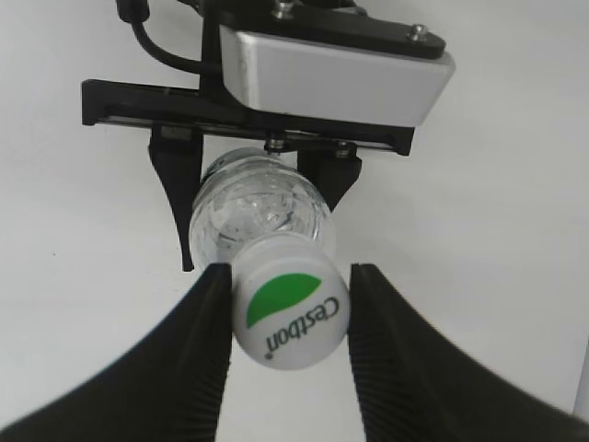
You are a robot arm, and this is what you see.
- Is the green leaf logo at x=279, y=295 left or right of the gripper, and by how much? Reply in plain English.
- Just about 0.3 cm to the left.
